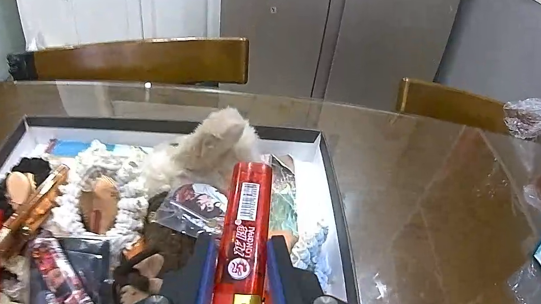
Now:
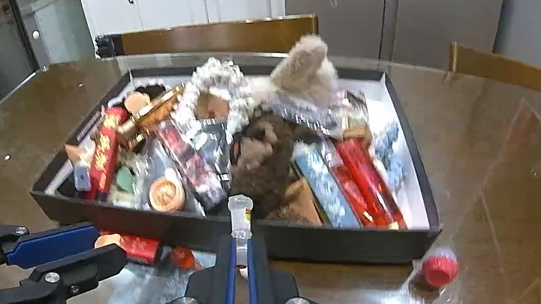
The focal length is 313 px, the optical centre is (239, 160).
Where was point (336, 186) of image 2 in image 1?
out of view
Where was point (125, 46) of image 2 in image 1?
[37, 66]
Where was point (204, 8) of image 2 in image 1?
[138, 6]
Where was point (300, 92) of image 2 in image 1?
[209, 174]
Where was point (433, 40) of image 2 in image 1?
[376, 52]
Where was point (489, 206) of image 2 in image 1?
[428, 301]
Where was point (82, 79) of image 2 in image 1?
out of view
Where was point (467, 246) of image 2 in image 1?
out of view
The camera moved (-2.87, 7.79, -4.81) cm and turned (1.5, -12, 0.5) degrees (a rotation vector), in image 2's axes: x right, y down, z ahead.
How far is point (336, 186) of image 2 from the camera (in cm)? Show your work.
In image 1: out of view, so can't triangulate
Depth by eye ≈ 19.9 cm
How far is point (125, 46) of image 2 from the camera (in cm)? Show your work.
In image 1: (37, 66)
Lens distortion: too large to triangulate
Depth by eye ≈ 58.5 cm
